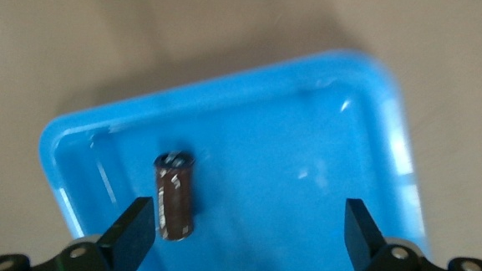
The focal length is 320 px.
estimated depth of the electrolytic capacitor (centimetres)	24
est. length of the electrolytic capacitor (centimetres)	7
